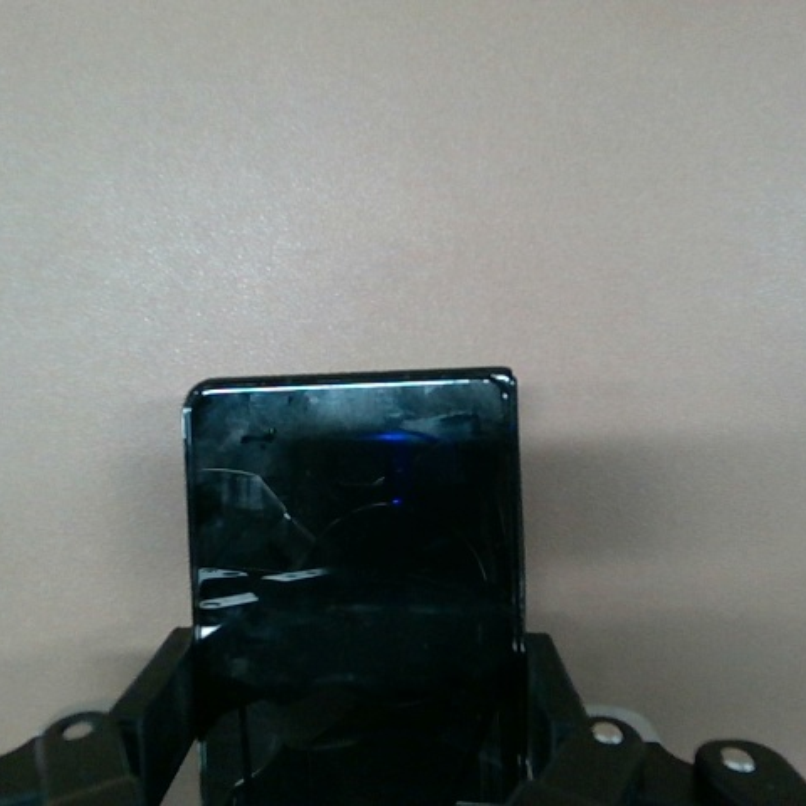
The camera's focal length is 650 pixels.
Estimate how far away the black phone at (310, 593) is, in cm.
13.4
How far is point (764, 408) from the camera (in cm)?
17.2
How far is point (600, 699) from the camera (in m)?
0.174
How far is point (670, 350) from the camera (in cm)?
17.0
